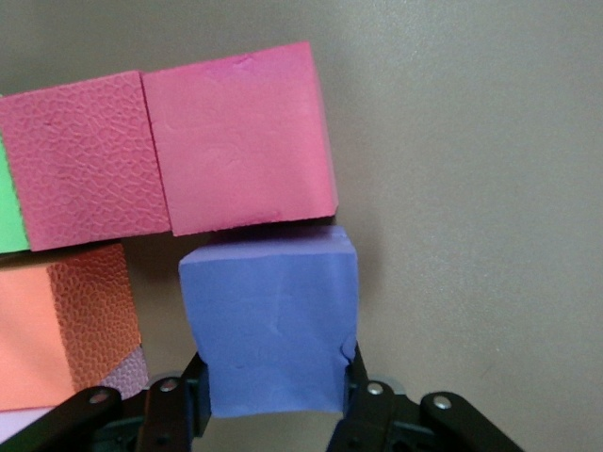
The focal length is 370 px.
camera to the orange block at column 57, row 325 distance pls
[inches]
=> ~5.8 in
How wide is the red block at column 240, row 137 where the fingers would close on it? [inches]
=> ~2.4 in
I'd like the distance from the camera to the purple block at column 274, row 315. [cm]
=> ~12.2 cm
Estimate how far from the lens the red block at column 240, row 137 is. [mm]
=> ~127 mm
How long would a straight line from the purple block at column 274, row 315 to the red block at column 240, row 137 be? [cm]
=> ~6.3 cm
